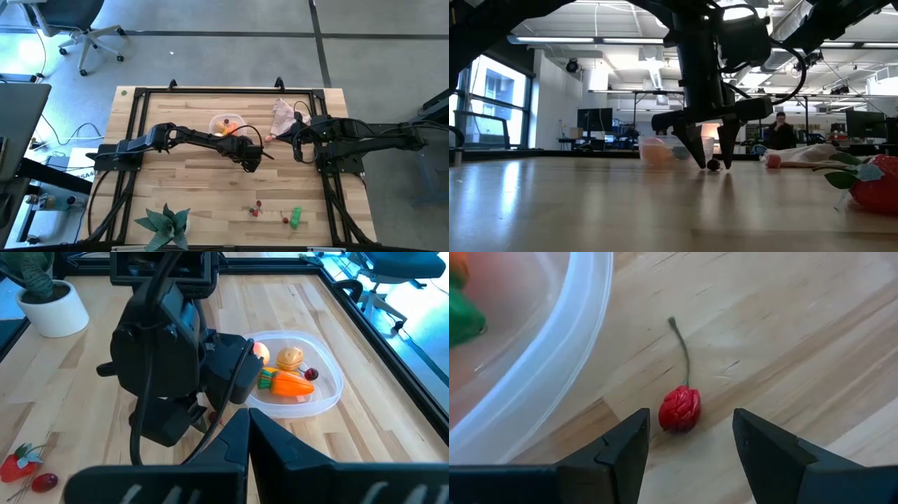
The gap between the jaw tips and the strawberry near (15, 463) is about 12.7 inches.
